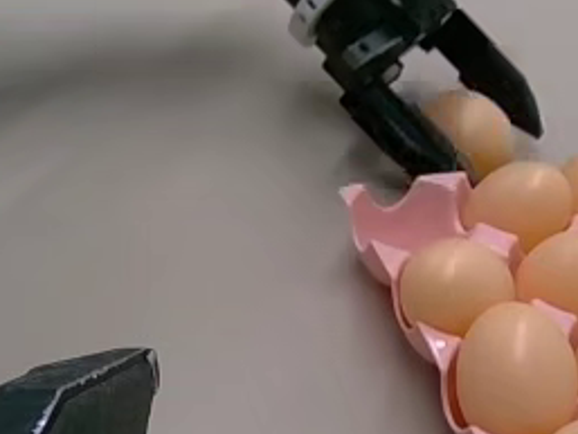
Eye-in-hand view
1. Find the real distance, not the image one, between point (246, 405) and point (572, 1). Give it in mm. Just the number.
404
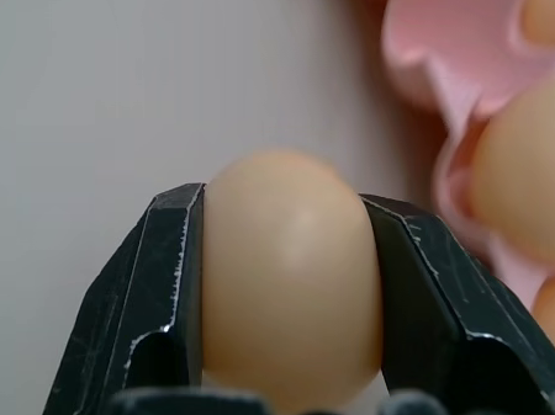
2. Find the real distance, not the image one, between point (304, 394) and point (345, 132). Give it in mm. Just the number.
85
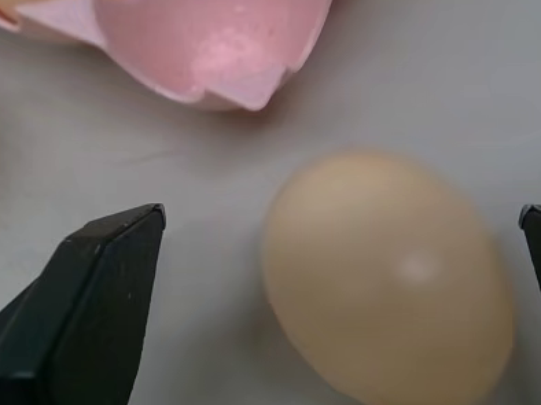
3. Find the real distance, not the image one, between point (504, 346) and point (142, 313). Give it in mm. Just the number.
57
